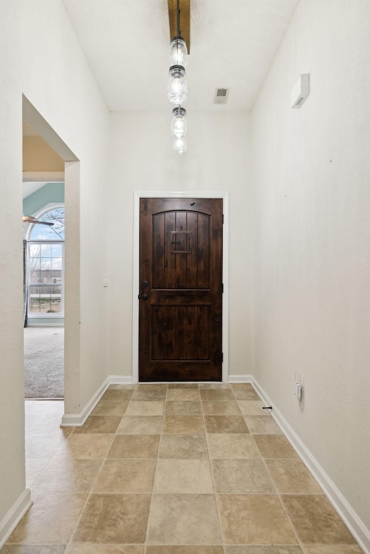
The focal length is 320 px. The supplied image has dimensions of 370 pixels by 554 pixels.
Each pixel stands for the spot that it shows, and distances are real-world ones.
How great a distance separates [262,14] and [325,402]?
8.51ft

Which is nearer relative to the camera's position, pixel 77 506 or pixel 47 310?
pixel 77 506

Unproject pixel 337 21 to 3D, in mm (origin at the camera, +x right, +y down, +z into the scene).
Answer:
(779, -1307, 1632)

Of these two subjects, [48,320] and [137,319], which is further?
[48,320]

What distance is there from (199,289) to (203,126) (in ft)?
5.94

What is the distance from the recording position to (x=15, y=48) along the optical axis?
1516 millimetres

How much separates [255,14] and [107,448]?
10.4ft

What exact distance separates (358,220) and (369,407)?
31.7 inches

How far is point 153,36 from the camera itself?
2432 mm

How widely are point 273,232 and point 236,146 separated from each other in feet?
4.41

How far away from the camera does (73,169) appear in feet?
8.23

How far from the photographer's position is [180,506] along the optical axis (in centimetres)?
161

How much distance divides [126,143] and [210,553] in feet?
11.5

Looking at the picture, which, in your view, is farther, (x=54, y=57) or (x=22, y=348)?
(x=54, y=57)

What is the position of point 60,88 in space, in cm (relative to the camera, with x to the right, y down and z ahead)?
(-82, -125, 210)

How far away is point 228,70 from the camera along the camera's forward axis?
284 centimetres

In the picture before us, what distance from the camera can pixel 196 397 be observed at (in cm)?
308

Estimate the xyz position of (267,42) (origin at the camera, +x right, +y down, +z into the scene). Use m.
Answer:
(0.66, -1.86, 2.53)

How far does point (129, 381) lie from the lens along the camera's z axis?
3.51 m

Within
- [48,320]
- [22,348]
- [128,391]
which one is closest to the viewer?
[22,348]

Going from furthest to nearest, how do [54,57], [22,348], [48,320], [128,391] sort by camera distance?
[48,320], [128,391], [54,57], [22,348]

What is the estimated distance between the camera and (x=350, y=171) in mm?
1515

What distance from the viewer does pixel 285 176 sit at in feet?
7.98
